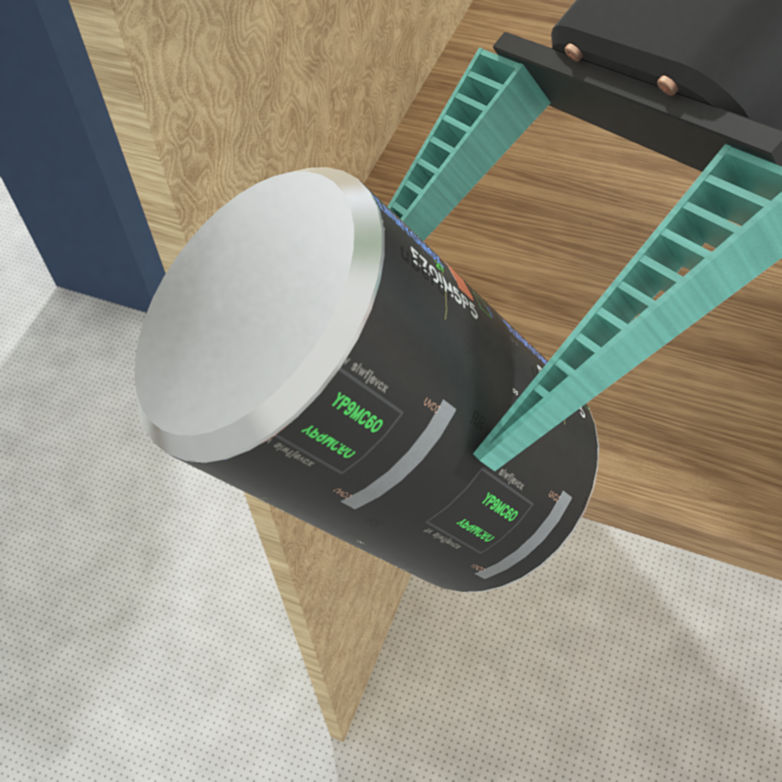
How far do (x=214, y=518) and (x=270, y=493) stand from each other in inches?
51.15

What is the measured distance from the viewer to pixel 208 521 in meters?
1.451

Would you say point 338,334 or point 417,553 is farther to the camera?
point 417,553

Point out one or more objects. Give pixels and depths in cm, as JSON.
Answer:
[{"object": "can", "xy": [356, 385], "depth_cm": 17.5}]

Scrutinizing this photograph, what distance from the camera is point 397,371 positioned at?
18.1 centimetres

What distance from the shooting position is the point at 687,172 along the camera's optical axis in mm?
664

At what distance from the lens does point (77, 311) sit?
1.730 meters

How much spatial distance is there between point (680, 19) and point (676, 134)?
0.083 ft

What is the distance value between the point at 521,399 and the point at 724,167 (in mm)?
67

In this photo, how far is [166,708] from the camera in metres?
1.278

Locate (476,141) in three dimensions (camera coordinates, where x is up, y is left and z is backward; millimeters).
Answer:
(71, -24, -251)

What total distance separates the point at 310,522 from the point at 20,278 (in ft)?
5.751

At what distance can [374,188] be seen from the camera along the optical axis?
0.667 meters

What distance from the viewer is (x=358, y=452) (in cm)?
18.5

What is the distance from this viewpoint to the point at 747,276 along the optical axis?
19.0cm

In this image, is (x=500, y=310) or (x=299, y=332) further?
(x=500, y=310)

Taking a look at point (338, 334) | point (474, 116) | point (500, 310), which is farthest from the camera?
point (500, 310)

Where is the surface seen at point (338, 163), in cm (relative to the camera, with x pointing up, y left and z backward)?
(15.7, 3.6, -61.1)
